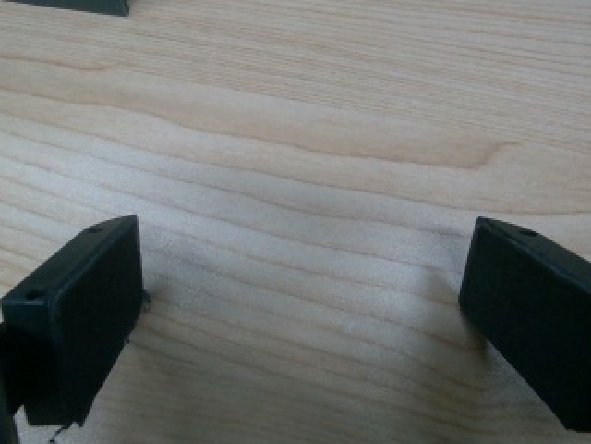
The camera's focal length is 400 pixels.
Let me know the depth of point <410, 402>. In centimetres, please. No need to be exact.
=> 9
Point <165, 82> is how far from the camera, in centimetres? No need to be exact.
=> 13
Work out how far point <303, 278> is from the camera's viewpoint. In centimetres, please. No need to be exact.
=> 10
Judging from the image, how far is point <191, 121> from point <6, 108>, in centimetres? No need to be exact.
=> 6
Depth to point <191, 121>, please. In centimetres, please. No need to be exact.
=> 13
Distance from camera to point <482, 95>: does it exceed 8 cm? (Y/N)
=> Y.
